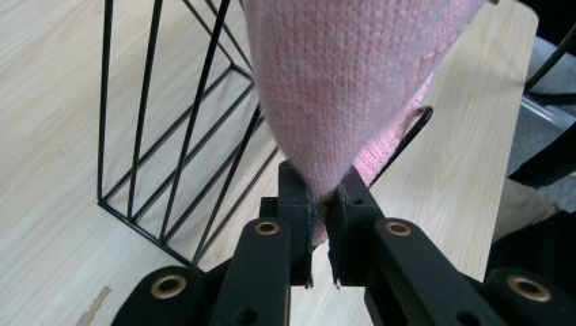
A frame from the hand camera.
How far is the point at (421,133) from where the picture was taken?
A) 22.7 centimetres
B) 34.2 centimetres
B
Guess how far the point at (503,222) is from the lens.
A) 64.8 centimetres
B) 43.5 centimetres
B
What depth would a depth sensor at the camera report for the point at (351,198)?
A) 8.0 centimetres
B) 2.4 centimetres
C) 14.7 centimetres
D) 4.4 centimetres
A
Work out how far the point at (333,290) is from the point at (450,112).
A) 12.1 centimetres
B) 5.6 centimetres
C) 26.0 centimetres
C
